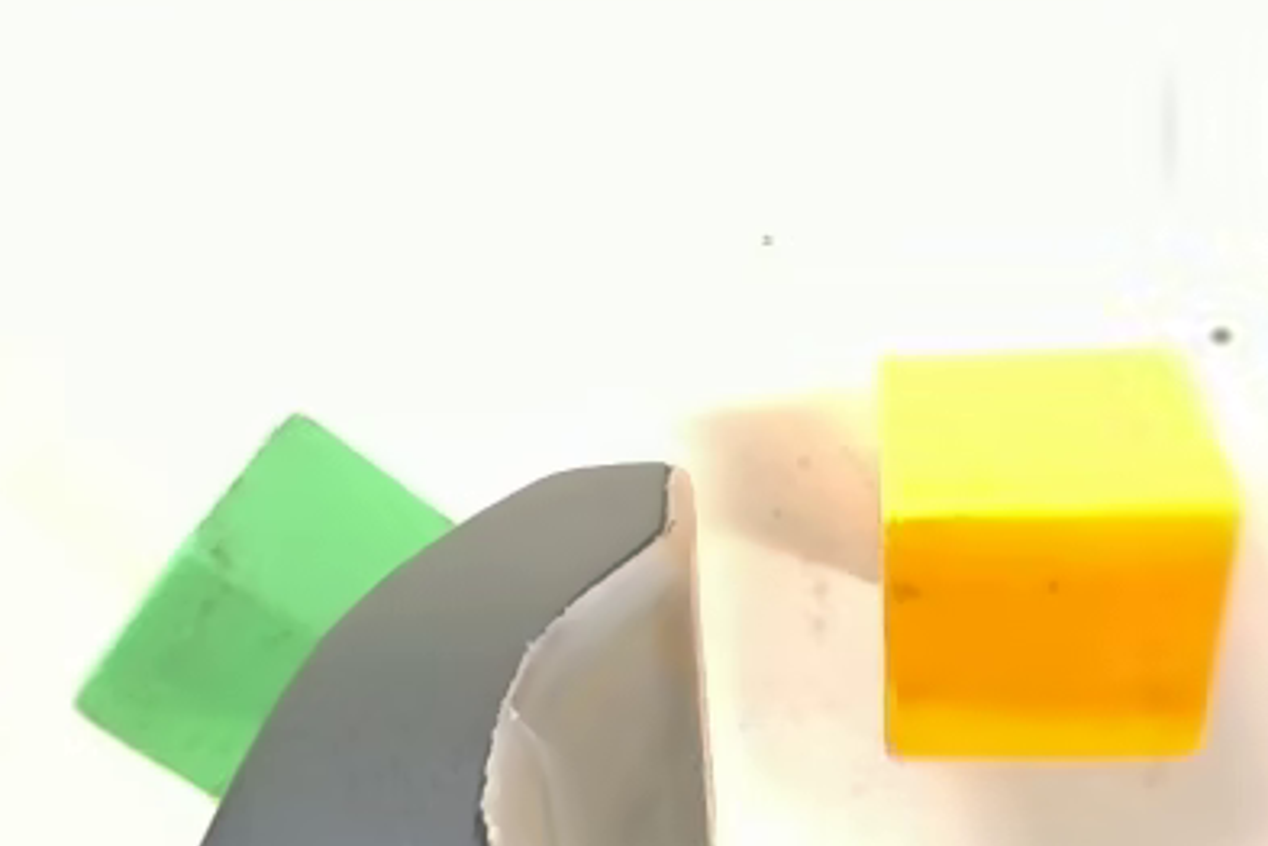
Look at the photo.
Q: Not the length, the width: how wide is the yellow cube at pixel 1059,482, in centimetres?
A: The yellow cube at pixel 1059,482: about 4.0 centimetres.
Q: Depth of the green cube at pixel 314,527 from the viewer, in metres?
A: The camera is 0.180 metres from the green cube at pixel 314,527.
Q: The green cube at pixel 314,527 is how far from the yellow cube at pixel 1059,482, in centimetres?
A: Straight line: 10.2 centimetres.
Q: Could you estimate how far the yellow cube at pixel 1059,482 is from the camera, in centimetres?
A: Around 14.9 centimetres.
